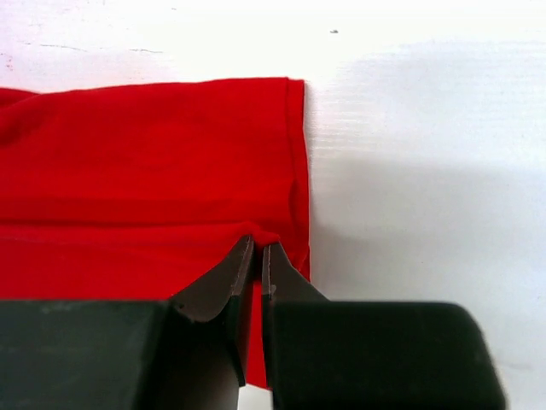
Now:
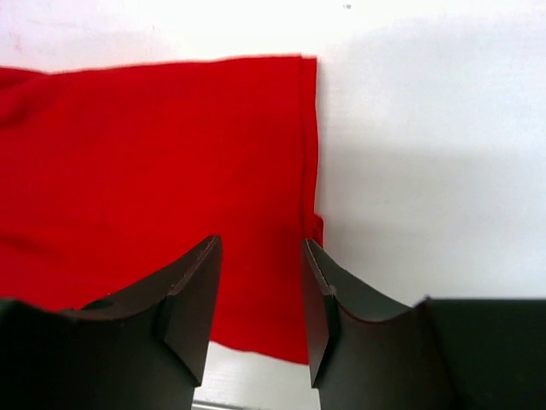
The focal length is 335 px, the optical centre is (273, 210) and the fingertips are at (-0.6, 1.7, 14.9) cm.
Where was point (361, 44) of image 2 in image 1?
[349, 68]
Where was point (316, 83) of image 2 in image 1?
[303, 104]
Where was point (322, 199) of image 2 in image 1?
[314, 209]
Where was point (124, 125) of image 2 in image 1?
[112, 144]
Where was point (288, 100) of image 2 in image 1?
[275, 120]
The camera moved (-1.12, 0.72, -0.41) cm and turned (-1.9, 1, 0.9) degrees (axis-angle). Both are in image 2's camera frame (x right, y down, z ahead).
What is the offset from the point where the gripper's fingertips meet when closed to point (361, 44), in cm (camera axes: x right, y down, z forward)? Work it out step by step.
Same point in image 1: (349, 68)
Lens distortion: small
Without the rotation = (349, 68) rotated by (1.9, -1, -0.9) degrees = (342, 54)
Shift in x = 342 - 361 = -19 px
Pixels from centre = 342 - 273 = 69 px
Depth = (focal length * move right - pixels from centre * move ahead) / shift = (335 * (-1.12) - 69 * (-0.41)) / (-19) = (-375.2 - (-28.29)) / (-19) = -346.91 / (-19) = 18.3 cm
Right of the camera = (x - centre x) * depth / focal length = (361 - 273) * 18.3 / 335 = 4.8 cm
Down from the camera = (y - centre y) * depth / focal length = (44 - 210) * 18.3 / 335 = -9.1 cm
From the fingertips = (right, down, depth) - fingertips = (4.8, -9.1, 18.3) - (-0.6, 1.7, 14.9) = (5.4, -10.8, 3.4) cm
Would closing now pinch that exact spot? no
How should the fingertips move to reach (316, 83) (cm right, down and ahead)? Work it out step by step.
Same point in image 1: (303, 104)
Lens distortion: small
Without the rotation = (303, 104) rotated by (1.9, -1, -0.9) degrees = (296, 91)
Shift in x = 296 - 316 = -20 px
Pixels from centre = 296 - 273 = 23 px
Depth = (focal length * move right - pixels from centre * move ahead) / shift = (335 * (-1.12) - 23 * (-0.41)) / (-20) = (-375.2 - (-9.43)) / (-20) = -365.77 / (-20) = 18.3 cm
Right of the camera = (x - centre x) * depth / focal length = (316 - 273) * 18.3 / 335 = 2.3 cm
Down from the camera = (y - centre y) * depth / focal length = (83 - 210) * 18.3 / 335 = -6.9 cm
From the fingertips = (right, down, depth) - fingertips = (2.3, -6.9, 18.3) - (-0.6, 1.7, 14.9) = (2.9, -8.6, 3.4) cm
Would closing now pinch that exact spot? no
